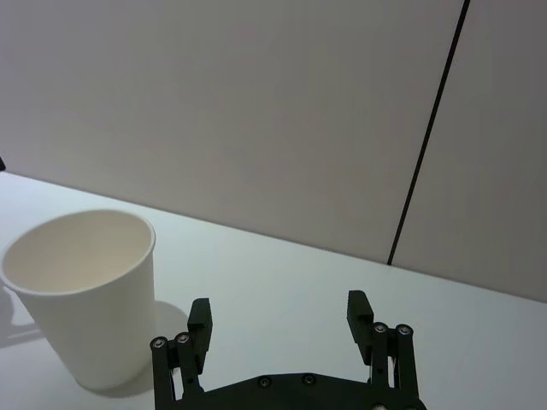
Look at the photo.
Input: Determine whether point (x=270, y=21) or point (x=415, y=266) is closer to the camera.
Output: Point (x=270, y=21)
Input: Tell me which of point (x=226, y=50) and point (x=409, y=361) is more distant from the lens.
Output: Point (x=226, y=50)
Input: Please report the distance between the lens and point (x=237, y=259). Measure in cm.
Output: Approx. 38.4 centimeters
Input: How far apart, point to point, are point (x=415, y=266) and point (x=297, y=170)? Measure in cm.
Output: Approx. 17.5 centimeters
